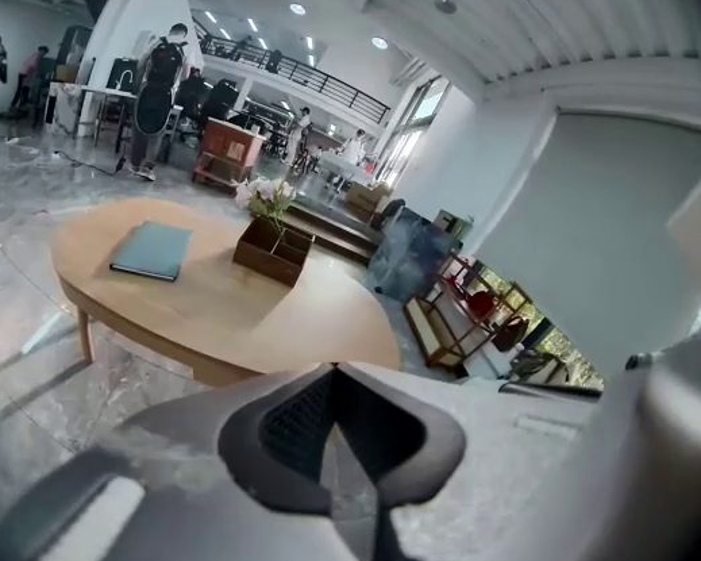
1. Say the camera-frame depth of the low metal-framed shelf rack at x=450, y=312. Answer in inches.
~66.5 inches
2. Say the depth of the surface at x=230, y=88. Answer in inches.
~74.1 inches
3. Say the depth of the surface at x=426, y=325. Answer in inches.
~60.1 inches
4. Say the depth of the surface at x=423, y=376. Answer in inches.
~49.2 inches
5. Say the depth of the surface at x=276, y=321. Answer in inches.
~17.1 inches
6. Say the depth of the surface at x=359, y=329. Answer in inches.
~22.6 inches
